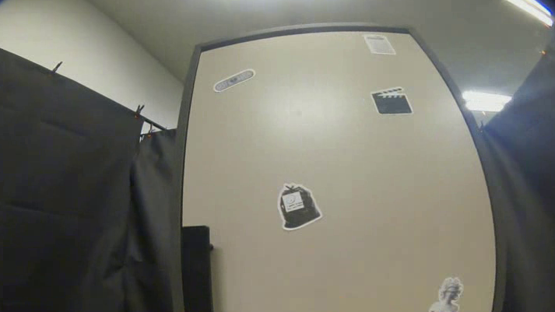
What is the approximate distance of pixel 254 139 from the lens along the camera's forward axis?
292 millimetres

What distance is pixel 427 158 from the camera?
24.5cm

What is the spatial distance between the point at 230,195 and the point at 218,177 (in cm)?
3.0

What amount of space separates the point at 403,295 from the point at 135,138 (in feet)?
5.306

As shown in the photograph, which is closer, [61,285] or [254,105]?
[254,105]

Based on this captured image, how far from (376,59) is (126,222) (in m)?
1.204

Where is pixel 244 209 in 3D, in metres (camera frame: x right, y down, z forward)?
(-0.035, 0.064, 0.255)

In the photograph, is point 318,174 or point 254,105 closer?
point 318,174

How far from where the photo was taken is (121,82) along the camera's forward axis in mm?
2094

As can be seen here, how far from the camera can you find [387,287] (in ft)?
0.636

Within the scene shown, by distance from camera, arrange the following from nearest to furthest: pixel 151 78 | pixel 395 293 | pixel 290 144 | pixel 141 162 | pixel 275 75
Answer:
pixel 395 293
pixel 290 144
pixel 275 75
pixel 141 162
pixel 151 78

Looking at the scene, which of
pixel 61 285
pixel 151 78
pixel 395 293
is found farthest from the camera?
pixel 151 78

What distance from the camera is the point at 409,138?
0.848 feet

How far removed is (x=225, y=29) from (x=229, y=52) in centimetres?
216.8

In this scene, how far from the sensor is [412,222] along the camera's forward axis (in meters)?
0.218

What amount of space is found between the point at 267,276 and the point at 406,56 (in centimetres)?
39.3

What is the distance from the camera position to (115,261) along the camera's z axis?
2.693ft

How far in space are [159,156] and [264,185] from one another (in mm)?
1179

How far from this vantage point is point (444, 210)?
0.216 metres

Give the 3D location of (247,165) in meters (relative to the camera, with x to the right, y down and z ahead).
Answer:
(-0.033, 0.012, 0.278)

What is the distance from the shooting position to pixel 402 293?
18.7 cm

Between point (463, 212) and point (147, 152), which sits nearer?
point (463, 212)

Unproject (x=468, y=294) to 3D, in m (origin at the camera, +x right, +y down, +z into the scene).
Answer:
(0.214, 0.149, 0.168)
